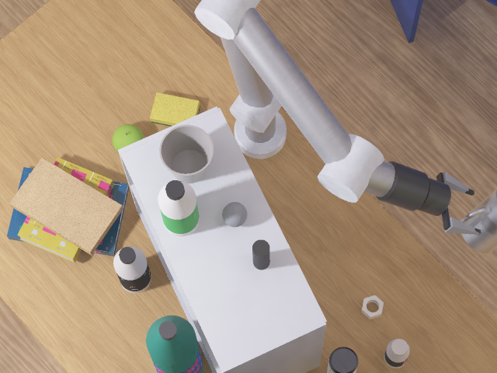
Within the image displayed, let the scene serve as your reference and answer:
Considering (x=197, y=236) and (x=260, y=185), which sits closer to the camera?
(x=197, y=236)

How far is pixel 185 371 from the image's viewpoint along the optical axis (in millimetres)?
2381

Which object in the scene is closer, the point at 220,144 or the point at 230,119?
the point at 220,144

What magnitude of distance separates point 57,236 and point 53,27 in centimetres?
47.7

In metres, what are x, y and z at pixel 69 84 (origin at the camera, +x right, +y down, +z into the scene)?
(-0.368, -0.210, 2.734)

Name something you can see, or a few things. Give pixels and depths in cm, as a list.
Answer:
- bottle (178,208): 214.7 cm
- cylinder (261,254): 216.5 cm

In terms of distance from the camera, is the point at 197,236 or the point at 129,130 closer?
the point at 197,236

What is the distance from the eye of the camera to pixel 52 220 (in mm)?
2560

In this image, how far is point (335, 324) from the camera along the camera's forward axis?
255.7 cm

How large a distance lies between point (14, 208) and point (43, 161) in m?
0.114

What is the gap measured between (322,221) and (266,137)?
0.199 meters

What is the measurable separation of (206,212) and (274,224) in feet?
0.390

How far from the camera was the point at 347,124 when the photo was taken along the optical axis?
10.987 ft

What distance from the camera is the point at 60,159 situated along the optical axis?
2.624 metres

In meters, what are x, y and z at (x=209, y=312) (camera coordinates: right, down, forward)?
(-0.065, 0.211, 2.217)

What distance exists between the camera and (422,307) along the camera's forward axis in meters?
2.565

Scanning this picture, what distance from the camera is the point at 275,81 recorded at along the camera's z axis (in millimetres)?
2205

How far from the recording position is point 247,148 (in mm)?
2643
